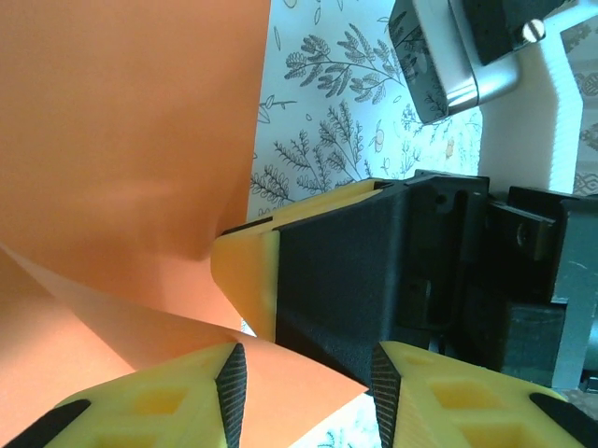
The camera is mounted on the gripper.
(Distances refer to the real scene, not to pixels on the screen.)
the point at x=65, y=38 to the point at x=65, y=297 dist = 68 millimetres.
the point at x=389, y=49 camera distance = 209 millimetres.
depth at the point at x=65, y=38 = 90 millimetres.
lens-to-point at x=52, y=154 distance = 92 millimetres.
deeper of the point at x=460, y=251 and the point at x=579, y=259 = The point at x=460, y=251.
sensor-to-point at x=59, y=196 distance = 95 millimetres.
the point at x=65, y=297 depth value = 100 millimetres.
